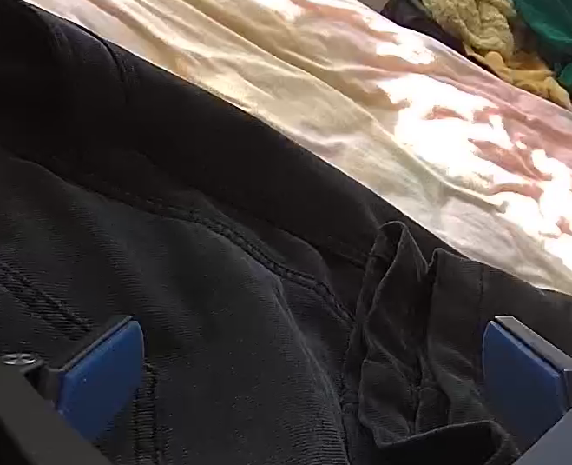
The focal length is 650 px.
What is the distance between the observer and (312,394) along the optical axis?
0.825ft

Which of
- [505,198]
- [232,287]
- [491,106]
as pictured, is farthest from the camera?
[491,106]

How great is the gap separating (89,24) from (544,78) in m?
1.278

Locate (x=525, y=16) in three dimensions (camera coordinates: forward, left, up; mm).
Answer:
(1474, -596, 528)

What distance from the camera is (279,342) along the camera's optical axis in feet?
0.857

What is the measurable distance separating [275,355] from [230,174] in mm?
98

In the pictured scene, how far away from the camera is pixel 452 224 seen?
17.87 inches

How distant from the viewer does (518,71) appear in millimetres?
1416

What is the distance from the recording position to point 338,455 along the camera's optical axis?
0.238 meters

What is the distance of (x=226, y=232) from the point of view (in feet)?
0.979

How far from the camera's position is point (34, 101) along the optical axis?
282 millimetres

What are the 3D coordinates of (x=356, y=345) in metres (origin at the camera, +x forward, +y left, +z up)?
(0.293, -0.032, -0.052)

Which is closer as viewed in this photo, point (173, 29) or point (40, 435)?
point (40, 435)

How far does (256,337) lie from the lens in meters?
0.260

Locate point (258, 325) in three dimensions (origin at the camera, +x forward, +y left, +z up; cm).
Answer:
(26.4, 1.1, -3.8)

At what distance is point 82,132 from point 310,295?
0.129m

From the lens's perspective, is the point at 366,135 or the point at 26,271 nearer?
the point at 26,271

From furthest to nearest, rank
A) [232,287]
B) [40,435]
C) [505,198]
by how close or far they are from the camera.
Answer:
[505,198]
[232,287]
[40,435]

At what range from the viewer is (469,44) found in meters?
1.449

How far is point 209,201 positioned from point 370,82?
11.55 inches

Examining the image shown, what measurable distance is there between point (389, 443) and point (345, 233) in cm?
11.5

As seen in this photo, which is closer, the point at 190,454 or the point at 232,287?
the point at 190,454

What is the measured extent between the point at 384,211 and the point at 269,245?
7.3 centimetres
